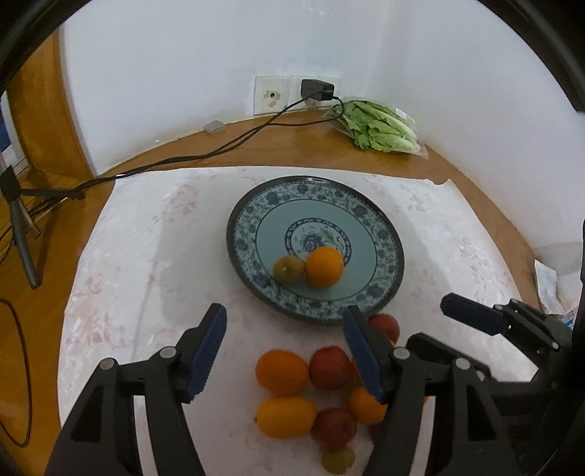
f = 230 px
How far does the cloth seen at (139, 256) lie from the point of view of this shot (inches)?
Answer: 7.3
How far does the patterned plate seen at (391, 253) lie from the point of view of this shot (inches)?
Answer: 8.4
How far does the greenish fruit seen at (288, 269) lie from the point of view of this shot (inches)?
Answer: 6.8
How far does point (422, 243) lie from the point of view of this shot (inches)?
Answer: 9.7
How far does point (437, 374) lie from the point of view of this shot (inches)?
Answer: 2.4
